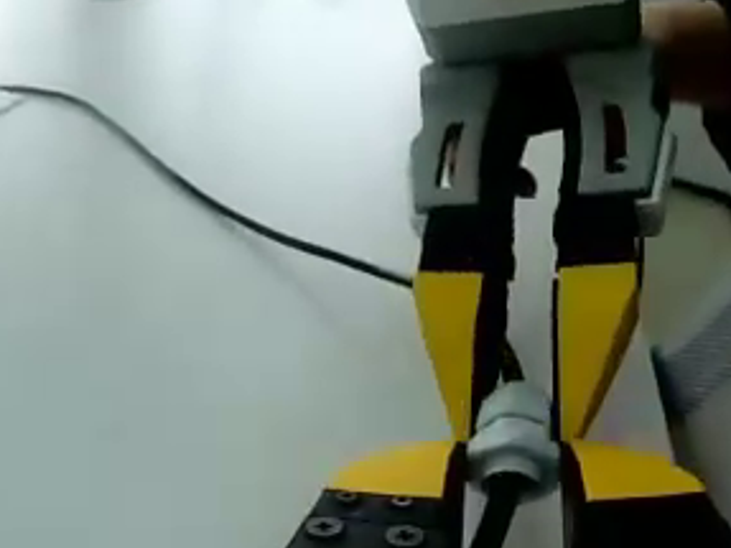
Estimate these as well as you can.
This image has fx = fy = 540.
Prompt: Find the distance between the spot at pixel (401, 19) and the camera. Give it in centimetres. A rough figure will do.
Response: I'd estimate 97 centimetres.

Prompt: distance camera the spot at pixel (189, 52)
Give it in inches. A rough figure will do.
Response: It's about 25 inches away.

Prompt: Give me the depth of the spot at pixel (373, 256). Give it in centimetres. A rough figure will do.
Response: Its depth is about 34 centimetres.

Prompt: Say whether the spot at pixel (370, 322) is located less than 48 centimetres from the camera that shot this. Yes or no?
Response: yes

